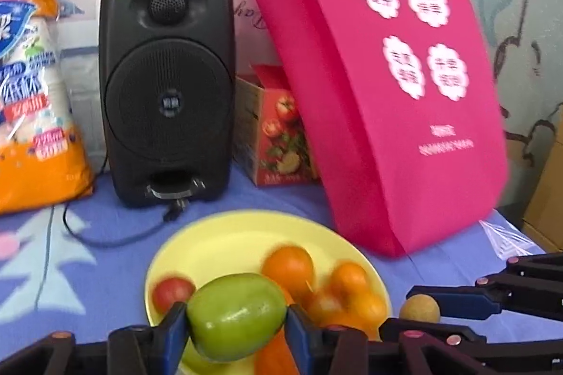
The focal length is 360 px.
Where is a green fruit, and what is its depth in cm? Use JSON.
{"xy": [235, 314], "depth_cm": 13.1}
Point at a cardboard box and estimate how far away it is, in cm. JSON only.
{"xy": [272, 150], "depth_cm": 37.8}
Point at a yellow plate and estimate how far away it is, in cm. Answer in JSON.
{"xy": [227, 243], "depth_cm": 31.3}
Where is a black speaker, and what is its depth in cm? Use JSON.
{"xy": [166, 25], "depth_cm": 27.2}
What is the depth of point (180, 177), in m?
0.351
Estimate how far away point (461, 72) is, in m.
0.355
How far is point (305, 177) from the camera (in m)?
0.406
